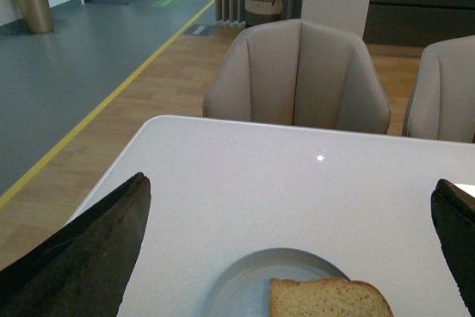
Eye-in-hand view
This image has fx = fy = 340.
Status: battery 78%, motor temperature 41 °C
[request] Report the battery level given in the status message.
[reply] The battery level is 78%.
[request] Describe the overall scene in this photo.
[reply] A white table has a round plate with a slice of bread on it near the bottom of the view, and dark gripper fingers show at the left and right edges. Beige padded chairs stand on the far side of the table. Behind them is a wood-look floor, with a yellow line and a grey-green floor area to the left.
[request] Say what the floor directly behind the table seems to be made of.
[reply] Wood or wood-look flooring
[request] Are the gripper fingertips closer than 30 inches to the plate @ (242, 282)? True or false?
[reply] true
